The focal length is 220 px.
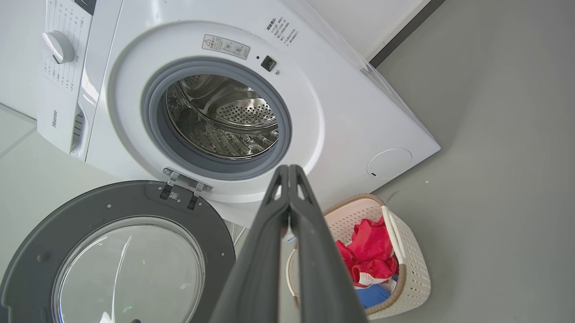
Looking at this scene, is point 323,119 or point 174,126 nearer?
point 323,119

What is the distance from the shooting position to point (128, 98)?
464 millimetres

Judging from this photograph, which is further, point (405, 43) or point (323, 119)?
point (405, 43)

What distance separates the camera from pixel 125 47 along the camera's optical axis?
1.260 feet

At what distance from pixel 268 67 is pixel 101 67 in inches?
12.42

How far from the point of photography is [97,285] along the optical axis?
1.524ft

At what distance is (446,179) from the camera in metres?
0.536

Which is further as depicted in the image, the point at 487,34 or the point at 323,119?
the point at 487,34

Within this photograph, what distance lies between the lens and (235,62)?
1.372ft

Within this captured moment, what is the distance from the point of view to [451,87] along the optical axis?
0.637 m

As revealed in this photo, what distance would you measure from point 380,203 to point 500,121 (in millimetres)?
343

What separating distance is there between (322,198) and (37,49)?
2.371 feet

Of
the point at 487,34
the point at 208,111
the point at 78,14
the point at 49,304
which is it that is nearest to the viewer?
the point at 78,14

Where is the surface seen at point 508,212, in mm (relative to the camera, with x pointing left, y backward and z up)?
(-430, -411, -99)

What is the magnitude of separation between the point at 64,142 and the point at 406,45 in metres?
1.176

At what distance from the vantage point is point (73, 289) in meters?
0.443

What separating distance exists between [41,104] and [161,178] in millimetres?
305

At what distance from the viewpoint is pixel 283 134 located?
52.5 cm

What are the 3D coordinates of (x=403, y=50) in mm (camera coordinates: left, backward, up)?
(-480, -895, 454)

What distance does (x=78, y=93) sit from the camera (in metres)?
0.451

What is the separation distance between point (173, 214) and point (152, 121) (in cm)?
24.0

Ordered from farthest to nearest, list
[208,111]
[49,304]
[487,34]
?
1. [208,111]
2. [487,34]
3. [49,304]

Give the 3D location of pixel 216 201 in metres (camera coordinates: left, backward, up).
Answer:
(0.212, -0.696, -0.124)
